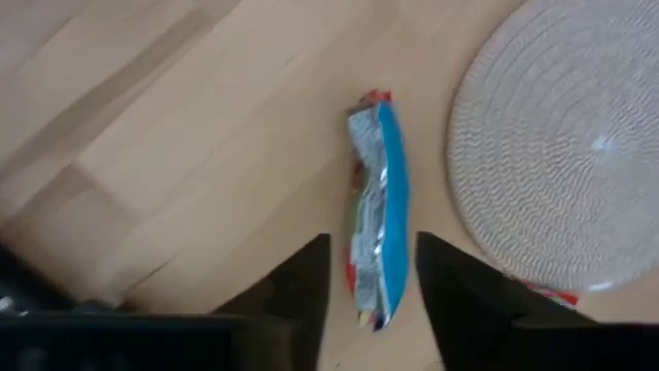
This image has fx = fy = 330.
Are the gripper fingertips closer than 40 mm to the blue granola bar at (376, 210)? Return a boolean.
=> false
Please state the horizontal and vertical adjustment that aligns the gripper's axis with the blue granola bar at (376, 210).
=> right 14 mm / down 20 mm
